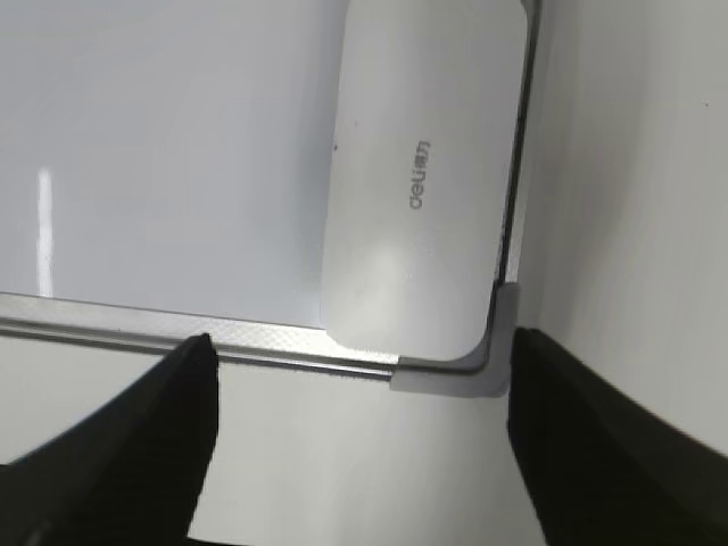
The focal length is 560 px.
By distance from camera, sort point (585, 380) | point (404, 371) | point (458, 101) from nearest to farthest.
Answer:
point (585, 380) < point (458, 101) < point (404, 371)

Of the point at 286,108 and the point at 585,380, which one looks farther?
the point at 286,108

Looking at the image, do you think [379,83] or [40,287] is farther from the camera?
[40,287]

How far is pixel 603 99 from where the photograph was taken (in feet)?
0.728

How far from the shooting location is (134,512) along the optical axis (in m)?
0.081

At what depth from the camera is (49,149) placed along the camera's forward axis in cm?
23.7

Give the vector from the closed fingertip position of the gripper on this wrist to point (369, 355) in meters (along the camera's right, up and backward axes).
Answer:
(0.002, -0.019, -0.117)

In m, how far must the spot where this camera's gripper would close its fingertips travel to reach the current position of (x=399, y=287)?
0.090

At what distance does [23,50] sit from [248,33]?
0.311 feet

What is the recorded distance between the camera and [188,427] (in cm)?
10.2

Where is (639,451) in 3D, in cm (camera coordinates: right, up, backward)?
(3.6, -2.6, -7.4)

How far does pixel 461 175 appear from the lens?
0.200 meters

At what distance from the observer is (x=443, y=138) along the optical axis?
198 mm

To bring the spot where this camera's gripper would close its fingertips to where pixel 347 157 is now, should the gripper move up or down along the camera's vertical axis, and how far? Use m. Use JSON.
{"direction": "up", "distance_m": 0.060}

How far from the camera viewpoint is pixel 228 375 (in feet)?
0.825

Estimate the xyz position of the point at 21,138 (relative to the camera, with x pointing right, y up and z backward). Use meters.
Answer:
(-0.146, 0.048, -0.237)

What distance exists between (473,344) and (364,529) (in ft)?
0.372

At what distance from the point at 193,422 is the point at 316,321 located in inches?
5.33

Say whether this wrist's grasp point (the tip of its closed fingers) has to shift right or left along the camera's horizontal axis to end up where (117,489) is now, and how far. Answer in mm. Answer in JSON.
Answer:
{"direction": "left", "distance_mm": 32}

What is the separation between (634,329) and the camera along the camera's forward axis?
23.5cm

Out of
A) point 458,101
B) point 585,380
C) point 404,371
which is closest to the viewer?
point 585,380

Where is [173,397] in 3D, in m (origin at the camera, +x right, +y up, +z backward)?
(-0.033, -0.025, -0.095)

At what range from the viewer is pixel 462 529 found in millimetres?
255

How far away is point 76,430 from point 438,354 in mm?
146

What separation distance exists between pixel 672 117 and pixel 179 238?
0.206m

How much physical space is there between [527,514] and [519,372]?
0.571 ft
